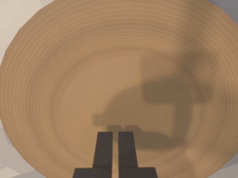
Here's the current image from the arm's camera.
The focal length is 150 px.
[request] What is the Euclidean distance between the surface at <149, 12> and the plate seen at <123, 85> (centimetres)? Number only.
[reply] 6.1
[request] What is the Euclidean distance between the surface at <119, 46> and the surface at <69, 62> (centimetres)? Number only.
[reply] 4.2
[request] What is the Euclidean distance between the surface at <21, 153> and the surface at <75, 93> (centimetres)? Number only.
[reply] 9.0
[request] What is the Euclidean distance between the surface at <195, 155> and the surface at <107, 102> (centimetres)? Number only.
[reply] 11.4
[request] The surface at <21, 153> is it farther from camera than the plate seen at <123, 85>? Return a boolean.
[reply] true
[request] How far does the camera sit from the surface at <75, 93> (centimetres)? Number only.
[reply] 13.7
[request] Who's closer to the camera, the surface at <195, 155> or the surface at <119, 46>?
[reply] surface at <119, 46>
